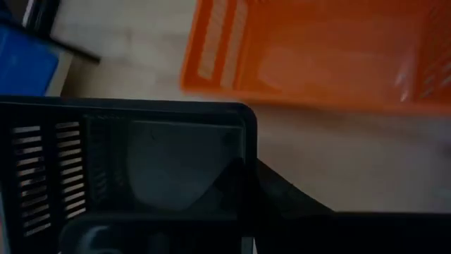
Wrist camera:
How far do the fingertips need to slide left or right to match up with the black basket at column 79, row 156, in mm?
Close to 113mm left.

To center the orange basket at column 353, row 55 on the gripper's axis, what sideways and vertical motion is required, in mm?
It's 79mm right and 50mm up.

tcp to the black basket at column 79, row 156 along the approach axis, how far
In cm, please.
Around 4.5cm forward.

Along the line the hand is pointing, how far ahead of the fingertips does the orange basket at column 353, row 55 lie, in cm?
Roughly 7.2cm.

